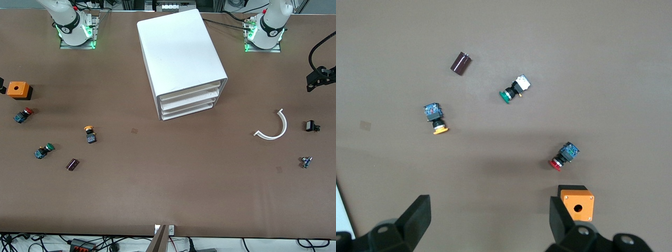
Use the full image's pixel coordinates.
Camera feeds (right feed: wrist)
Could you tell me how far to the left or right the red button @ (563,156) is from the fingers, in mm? Right: 168 millimeters
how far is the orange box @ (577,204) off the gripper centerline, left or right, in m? Right: 0.201 meters
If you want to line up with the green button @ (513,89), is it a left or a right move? Right
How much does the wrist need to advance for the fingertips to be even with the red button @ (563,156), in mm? About 365 millimeters
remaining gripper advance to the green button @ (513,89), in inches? About 14.4 inches
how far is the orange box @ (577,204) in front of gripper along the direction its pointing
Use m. About 0.336 meters
